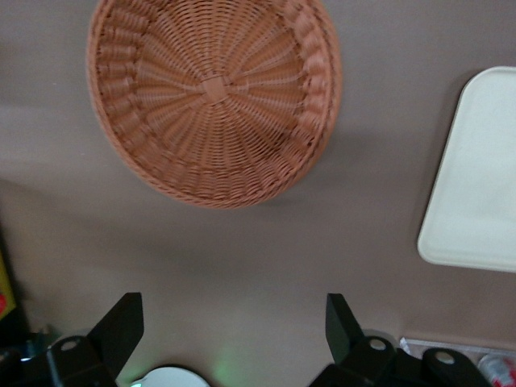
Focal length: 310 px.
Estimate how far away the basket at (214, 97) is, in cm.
36.7
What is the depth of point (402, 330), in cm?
52.2
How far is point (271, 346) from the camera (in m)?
0.567
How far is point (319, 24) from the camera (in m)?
0.321
